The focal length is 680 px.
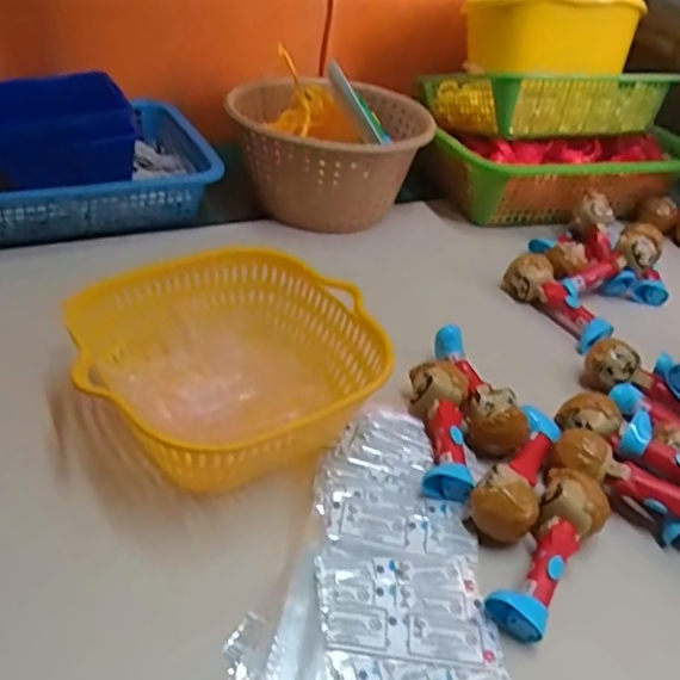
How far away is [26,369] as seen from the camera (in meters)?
0.724

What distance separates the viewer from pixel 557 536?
1.456ft

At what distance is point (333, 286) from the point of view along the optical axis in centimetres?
54.2

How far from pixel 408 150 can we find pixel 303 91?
0.617 ft

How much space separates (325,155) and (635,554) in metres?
0.457

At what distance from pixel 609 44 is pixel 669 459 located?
0.565 metres

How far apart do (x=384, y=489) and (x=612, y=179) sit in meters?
0.556

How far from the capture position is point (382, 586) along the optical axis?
416mm

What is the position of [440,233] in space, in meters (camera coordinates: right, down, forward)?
(0.123, -0.130, 0.833)

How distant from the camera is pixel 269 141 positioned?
2.329 feet

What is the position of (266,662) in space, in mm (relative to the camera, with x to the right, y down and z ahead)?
(-40, 177, 374)

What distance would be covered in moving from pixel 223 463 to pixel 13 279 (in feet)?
1.235

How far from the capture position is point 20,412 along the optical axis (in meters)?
0.743

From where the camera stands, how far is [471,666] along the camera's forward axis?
386 mm

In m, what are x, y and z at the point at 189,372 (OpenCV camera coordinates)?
(-0.120, 0.026, 0.545)

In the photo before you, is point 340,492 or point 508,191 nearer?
point 340,492

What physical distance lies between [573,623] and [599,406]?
6.76 inches

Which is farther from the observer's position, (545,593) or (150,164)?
(150,164)

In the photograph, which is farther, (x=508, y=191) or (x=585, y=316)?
(x=508, y=191)

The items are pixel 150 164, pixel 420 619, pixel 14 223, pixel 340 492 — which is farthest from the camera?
pixel 150 164

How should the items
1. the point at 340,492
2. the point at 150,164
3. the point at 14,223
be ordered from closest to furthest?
the point at 340,492 < the point at 14,223 < the point at 150,164

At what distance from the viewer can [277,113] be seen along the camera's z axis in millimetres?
868

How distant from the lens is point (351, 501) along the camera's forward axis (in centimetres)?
46.2
